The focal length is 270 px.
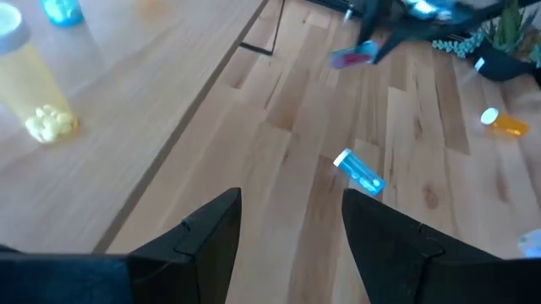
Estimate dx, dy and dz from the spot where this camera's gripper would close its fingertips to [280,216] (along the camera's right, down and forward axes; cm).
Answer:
(-0.2, 4.9, 18.8)

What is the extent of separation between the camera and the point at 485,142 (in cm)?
43.2

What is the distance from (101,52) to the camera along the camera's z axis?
0.613 feet

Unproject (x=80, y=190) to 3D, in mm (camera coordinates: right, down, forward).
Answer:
(-93, 17, 131)

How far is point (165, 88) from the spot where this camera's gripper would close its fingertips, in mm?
123

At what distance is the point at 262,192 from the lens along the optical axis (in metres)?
0.311

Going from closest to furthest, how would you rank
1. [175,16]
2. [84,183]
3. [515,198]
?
[84,183] → [175,16] → [515,198]

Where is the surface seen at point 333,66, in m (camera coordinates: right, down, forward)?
(0.106, -0.153, 0.475)

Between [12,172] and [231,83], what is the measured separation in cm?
30.5

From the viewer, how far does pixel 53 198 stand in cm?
12.7

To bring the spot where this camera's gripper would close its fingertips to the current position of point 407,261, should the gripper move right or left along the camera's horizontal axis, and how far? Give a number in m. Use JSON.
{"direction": "right", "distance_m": 0.023}

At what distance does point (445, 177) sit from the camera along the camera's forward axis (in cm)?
37.3

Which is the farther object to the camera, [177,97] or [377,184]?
[377,184]

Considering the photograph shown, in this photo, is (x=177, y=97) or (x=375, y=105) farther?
(x=375, y=105)

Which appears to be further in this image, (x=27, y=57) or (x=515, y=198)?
(x=515, y=198)

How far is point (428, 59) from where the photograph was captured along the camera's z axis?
1.798 feet

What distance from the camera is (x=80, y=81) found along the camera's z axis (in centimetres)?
16.9

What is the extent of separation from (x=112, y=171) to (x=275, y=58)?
371mm

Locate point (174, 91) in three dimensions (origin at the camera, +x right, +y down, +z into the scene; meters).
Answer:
(-0.064, -0.041, 0.178)

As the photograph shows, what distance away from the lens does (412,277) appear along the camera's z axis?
0.211 feet

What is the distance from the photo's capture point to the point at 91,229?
0.122 meters

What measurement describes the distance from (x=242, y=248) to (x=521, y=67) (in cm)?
59.1

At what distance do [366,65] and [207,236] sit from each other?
501mm

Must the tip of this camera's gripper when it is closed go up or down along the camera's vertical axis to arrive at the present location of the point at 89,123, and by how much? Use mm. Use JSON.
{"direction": "up", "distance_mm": 36}

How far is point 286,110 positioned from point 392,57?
0.917 ft

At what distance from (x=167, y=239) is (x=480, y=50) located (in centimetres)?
67.6

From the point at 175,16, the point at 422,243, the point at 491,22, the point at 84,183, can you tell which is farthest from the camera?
the point at 491,22
